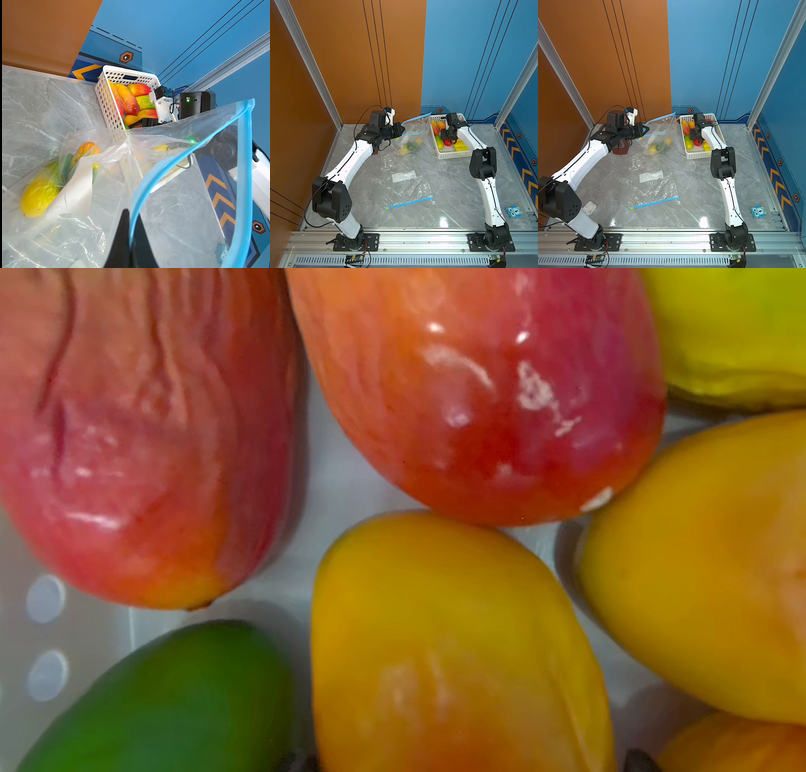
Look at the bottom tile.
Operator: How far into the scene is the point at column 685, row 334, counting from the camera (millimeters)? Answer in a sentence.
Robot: The point at column 685, row 334 is at a depth of 84 mm.
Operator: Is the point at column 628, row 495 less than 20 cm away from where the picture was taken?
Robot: Yep.
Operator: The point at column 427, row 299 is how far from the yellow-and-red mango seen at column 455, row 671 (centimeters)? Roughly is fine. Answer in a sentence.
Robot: Measured point to point, the yellow-and-red mango seen at column 455, row 671 and the point at column 427, row 299 are 5 cm apart.
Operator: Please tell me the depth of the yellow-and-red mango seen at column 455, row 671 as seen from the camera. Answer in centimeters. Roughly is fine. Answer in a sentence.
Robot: The yellow-and-red mango seen at column 455, row 671 appears at a camera distance of 8 cm.
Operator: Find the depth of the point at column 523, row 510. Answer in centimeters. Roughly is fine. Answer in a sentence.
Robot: The point at column 523, row 510 has a depth from the camera of 9 cm.
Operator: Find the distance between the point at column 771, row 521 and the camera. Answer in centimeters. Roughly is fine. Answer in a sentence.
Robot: Looking through the camera, the point at column 771, row 521 is about 7 cm away.
